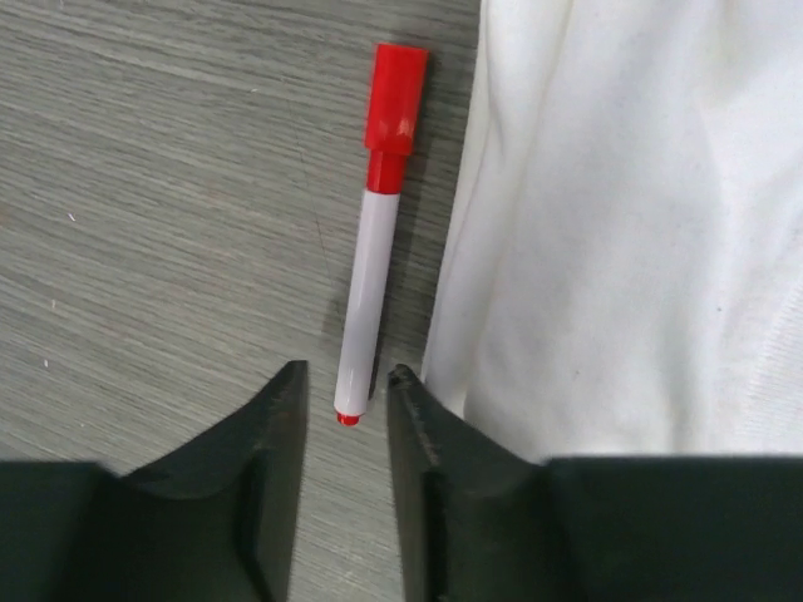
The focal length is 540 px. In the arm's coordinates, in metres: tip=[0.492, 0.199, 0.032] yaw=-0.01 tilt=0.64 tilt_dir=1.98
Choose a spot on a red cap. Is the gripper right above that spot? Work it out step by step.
Red cap: pixel (394, 94)
Where the gripper would land: (350, 365)
Error right in the picture ≈ 0.013 m
Error up in the picture ≈ 0.071 m
Picture right, in the arm's axes = (cos(yaw), sin(yaw)) = (cos(-0.01), sin(-0.01)) = (1.000, -0.010)
Picture up, in the arm's axes = (-sin(yaw), cos(yaw)) = (0.010, 1.000)
Move = error right × picture right + error up × picture up = 0.013 × (1.000, -0.010) + 0.071 × (0.010, 1.000) = (0.014, 0.071) m
New position = tip + move = (0.492, 0.199) + (0.014, 0.071) = (0.506, 0.270) m
Length of the move = √(0.014² + 0.071²) = 0.072 m
Lined up (within 0.02 m)? 0.072 ≥ 0.02, so no
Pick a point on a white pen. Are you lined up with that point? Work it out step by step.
White pen: pixel (372, 270)
Where the gripper would land: (350, 365)
Error right in the picture ≈ 0.007 m
Error up in the picture ≈ 0.028 m
Picture right, in the arm's axes = (cos(yaw), sin(yaw)) = (cos(-0.01), sin(-0.01)) = (1.000, -0.010)
Picture up, in the arm's axes = (-sin(yaw), cos(yaw)) = (0.010, 1.000)
Move = error right × picture right + error up × picture up = 0.007 × (1.000, -0.010) + 0.028 × (0.010, 1.000) = (0.007, 0.028) m
New position = tip + move = (0.492, 0.199) + (0.007, 0.028) = (0.499, 0.227) m
Length of the move = √(0.007² + 0.028²) = 0.029 m
Lined up (within 0.02 m)? 0.029 ≥ 0.02, so no
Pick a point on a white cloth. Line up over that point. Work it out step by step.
White cloth: pixel (683, 227)
Where the gripper would land: (350, 365)
Error right in the picture ≈ 0.073 m
Error up in the picture ≈ 0.046 m
Picture right, in the arm's axes = (cos(yaw), sin(yaw)) = (cos(-0.01), sin(-0.01)) = (1.000, -0.010)
Picture up, in the arm's axes = (-sin(yaw), cos(yaw)) = (0.010, 1.000)
Move = error right × picture right + error up × picture up = 0.073 × (1.000, -0.010) + 0.046 × (0.010, 1.000) = (0.073, 0.045) m
New position = tip + move = (0.492, 0.199) + (0.073, 0.045) = (0.565, 0.244) m
Length of the move = √(0.073² + 0.045²) = 0.086 m
Lined up before the move (within 0.02 m)? 0.086 ≥ 0.02, so no
